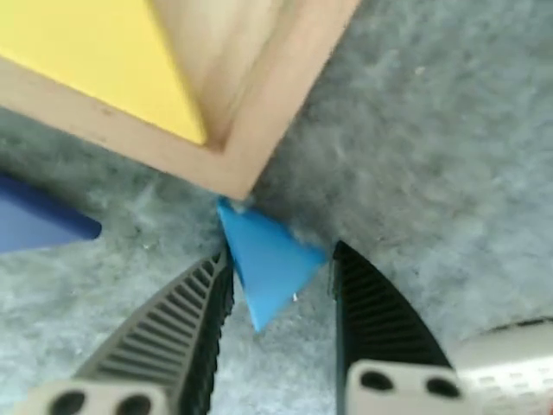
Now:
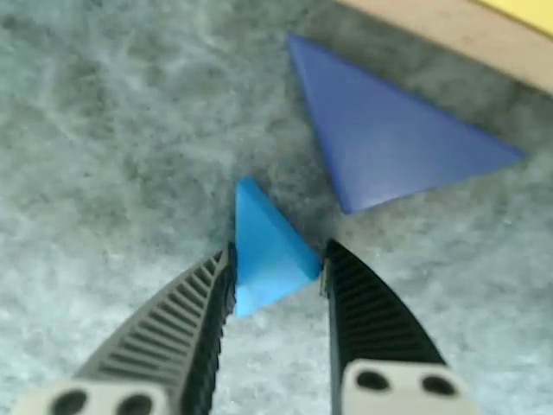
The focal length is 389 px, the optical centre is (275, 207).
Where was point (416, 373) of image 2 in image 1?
on the gripper
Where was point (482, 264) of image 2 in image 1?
[135, 287]
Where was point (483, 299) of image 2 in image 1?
hidden
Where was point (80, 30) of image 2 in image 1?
out of view
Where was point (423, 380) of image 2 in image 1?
on the gripper
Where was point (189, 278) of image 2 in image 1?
on the gripper
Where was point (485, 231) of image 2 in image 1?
[123, 254]
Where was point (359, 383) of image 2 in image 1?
on the gripper
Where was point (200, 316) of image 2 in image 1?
on the gripper
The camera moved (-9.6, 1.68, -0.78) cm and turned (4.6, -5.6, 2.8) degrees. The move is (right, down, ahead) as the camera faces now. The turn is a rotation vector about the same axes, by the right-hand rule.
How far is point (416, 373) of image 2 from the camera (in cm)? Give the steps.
Same point in image 1: it moves with the camera, so can't triangulate
Depth ≈ 7.4 cm
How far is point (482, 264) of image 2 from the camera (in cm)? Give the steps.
Same point in image 1: (135, 287)
Lens distortion: small
Without the rotation = (135, 287) rotated by (-4.6, 5.6, -2.8) degrees = (179, 323)
Shift in x = 179 - 482 = -303 px
Pixels from centre = 179 - 275 = -96 px
Depth = (focal length · move right - pixels from centre · move ahead) / shift = (389 · (-9.6) - (-96) · (-0.78)) / (-303) = (-3734.4 - 74.88) / (-303) = -3809.28 / (-303) = 12.6 cm
